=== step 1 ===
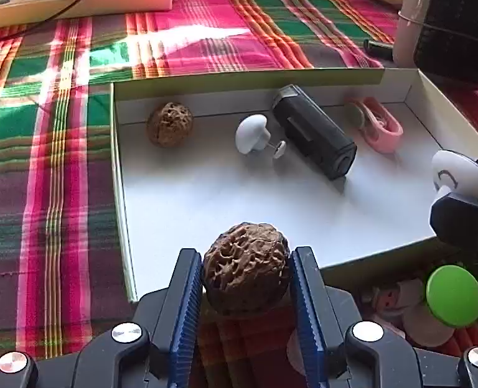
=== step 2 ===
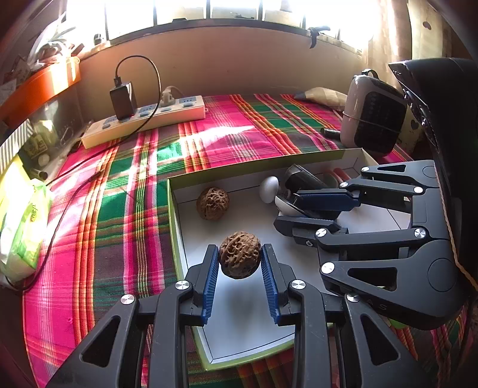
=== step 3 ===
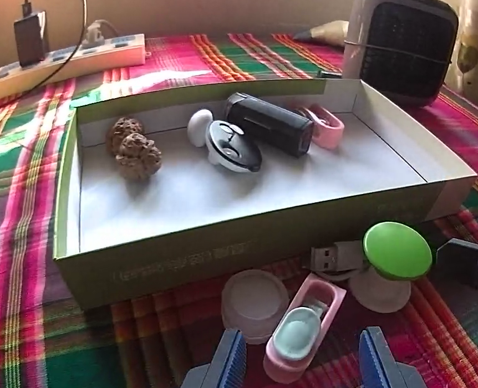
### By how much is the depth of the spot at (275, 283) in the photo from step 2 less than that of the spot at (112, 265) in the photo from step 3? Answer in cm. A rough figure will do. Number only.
5

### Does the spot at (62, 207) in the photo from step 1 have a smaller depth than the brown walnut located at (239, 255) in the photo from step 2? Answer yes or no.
no

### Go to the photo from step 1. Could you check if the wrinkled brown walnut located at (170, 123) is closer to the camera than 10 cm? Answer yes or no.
no

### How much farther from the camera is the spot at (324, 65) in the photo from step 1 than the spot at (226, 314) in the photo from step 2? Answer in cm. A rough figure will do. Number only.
22

